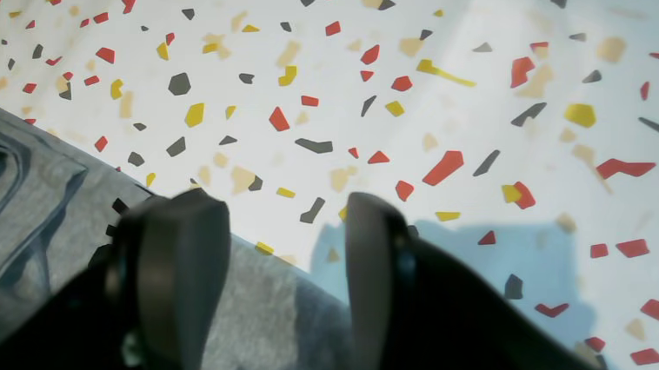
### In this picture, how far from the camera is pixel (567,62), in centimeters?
24.1 cm.

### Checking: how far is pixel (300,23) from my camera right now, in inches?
10.6 in.

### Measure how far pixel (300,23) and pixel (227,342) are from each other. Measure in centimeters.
17.3 cm.

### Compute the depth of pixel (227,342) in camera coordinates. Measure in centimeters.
20.6 cm.

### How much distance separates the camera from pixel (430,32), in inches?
10.1 in.

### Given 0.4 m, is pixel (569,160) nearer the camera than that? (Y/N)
Y.

